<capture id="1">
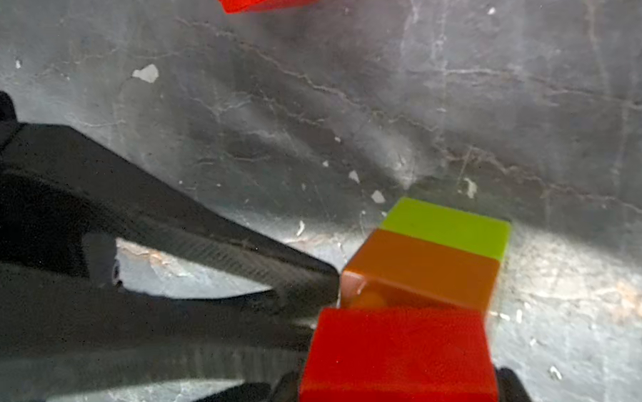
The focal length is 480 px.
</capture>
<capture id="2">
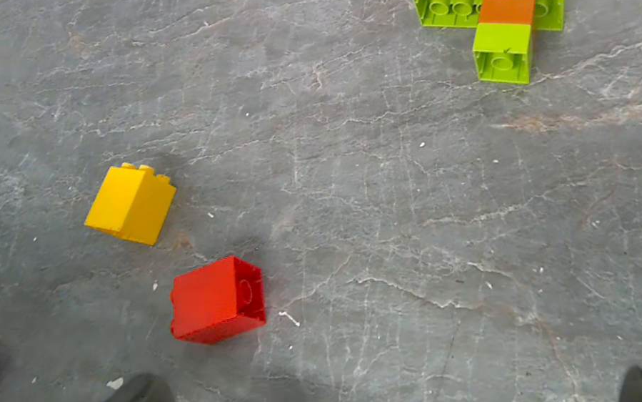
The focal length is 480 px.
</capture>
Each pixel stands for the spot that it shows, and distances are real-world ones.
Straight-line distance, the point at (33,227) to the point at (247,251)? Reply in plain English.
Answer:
The point at (247,251) lies at a distance from the point at (33,227) of about 7.5 in.
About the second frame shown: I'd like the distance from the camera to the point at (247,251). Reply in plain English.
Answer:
The estimated depth of the point at (247,251) from the camera is 12.7 in.
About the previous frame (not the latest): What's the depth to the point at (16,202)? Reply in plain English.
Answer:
Looking through the camera, the point at (16,202) is about 4.6 in away.
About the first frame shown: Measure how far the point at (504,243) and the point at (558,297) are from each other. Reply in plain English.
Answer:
The straight-line distance between the point at (504,243) and the point at (558,297) is 1.0 in.
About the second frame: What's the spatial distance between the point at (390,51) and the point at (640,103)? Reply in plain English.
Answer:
The real-world distance between the point at (390,51) and the point at (640,103) is approximately 6.4 in.
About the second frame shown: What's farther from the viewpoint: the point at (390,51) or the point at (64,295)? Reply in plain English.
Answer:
Out of the point at (390,51) and the point at (64,295), the one further from the camera is the point at (64,295).
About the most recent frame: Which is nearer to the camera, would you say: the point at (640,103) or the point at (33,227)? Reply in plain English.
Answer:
Comparing how far the point at (640,103) and the point at (33,227) are from the camera, the nearer is the point at (640,103).
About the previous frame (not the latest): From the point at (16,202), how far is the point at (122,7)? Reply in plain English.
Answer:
In the real scene, the point at (16,202) and the point at (122,7) are separated by 2.9 in, point to point.
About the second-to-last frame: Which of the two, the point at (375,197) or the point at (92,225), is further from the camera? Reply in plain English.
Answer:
Comparing how far the point at (375,197) and the point at (92,225) are from the camera, the farther is the point at (375,197).
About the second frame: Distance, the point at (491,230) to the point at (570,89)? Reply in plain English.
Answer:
Measured point to point, the point at (491,230) and the point at (570,89) are 3.7 in apart.
